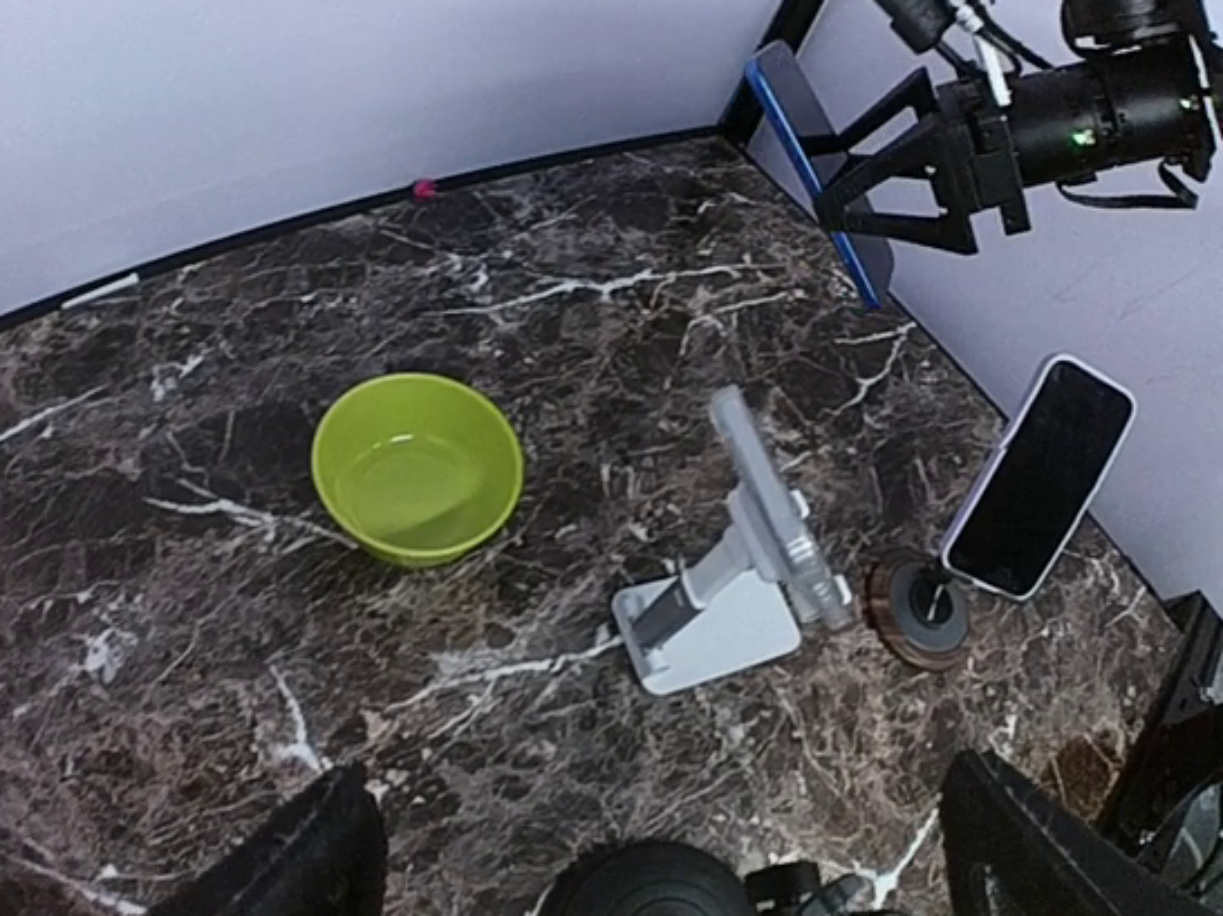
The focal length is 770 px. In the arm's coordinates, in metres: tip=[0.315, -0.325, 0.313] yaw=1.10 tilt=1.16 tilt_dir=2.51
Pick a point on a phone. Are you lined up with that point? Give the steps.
Phone: pixel (1029, 500)
Spot straight below the gripper: (453, 901)
Gap right in the image ≈ 0.300 m
Gap up in the image ≈ 0.213 m
Image right, in the arm's axes = (cos(yaw), sin(yaw)) = (cos(1.10), sin(1.10)) = (0.454, 0.891)
Image up, in the arm's axes = (-sin(yaw), cos(yaw)) = (-0.891, 0.454)
Move = gap right · image right + gap up · image up = 0.300 · (0.454, 0.891) + 0.213 · (-0.891, 0.454) = (-0.054, 0.364) m
Target = tip + move = (0.315, -0.325) + (-0.054, 0.364) = (0.261, 0.039) m
Length of the move = √((-0.054)² + 0.364²) = 0.368 m
Lined up (within 0.02 m)? 0.368 ≥ 0.02, so no
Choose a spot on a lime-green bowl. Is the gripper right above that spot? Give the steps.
Lime-green bowl: pixel (415, 464)
Spot straight below the gripper: (453, 901)
Gap right in the image ≈ -0.050 m
Gap up in the image ≈ 0.236 m
Image right, in the arm's axes = (cos(yaw), sin(yaw)) = (cos(1.10), sin(1.10)) = (0.454, 0.891)
Image up, in the arm's axes = (-sin(yaw), cos(yaw)) = (-0.891, 0.454)
Move = gap right · image right + gap up · image up = -0.050 · (0.454, 0.891) + 0.236 · (-0.891, 0.454) = (-0.233, 0.063) m
Target = tip + move = (0.315, -0.325) + (-0.233, 0.063) = (0.082, -0.262) m
Length of the move = √((-0.233)² + 0.063²) = 0.241 m
Lined up (within 0.02 m)? 0.241 ≥ 0.02, so no
